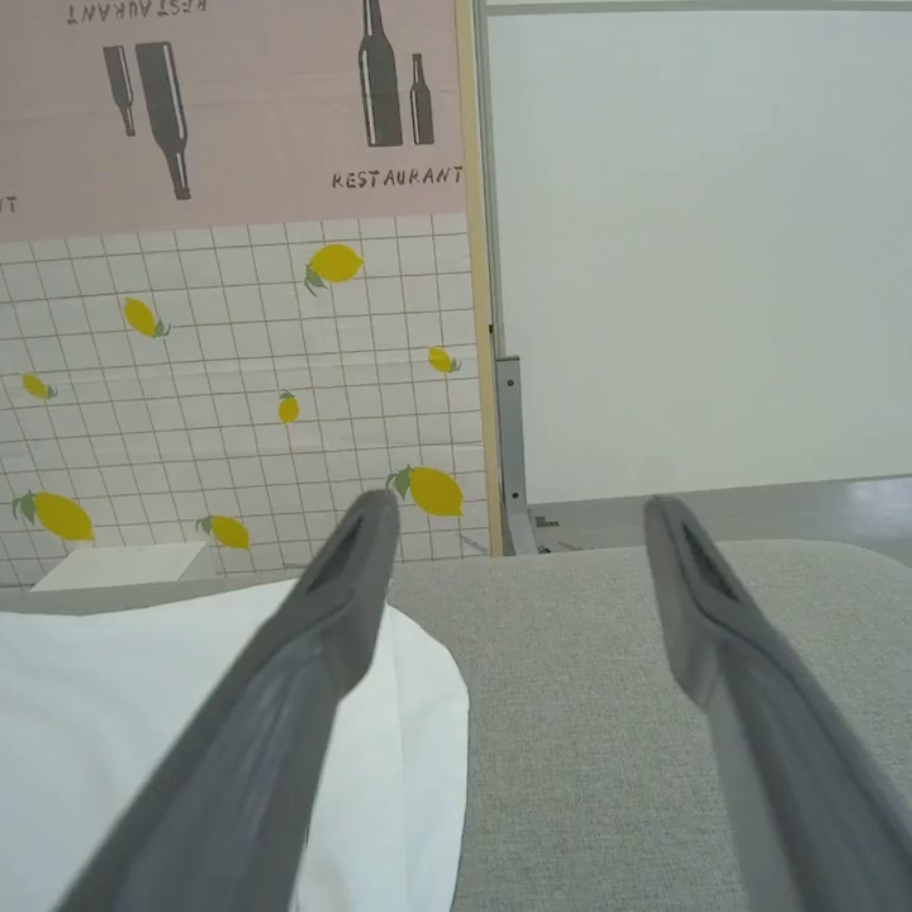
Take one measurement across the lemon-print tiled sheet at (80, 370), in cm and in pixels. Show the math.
True size ≈ 47.4 cm
Edges: (71, 239), (92, 545)
Apparent size = √((92 − 71)² + (545 − 239)²) = 307 px
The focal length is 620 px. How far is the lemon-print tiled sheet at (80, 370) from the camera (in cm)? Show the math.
Depth = focal length × true size ÷ apparent size = 620 × 47.4 ÷ 307 = 95.7 cm
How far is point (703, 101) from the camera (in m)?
0.939
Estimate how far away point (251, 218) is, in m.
0.828
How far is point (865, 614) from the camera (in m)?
0.404
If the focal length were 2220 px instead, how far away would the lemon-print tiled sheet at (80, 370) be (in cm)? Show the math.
Depth = focal length × true size ÷ apparent size = 2220 × 47.4 ÷ 307 = 342.8 cm
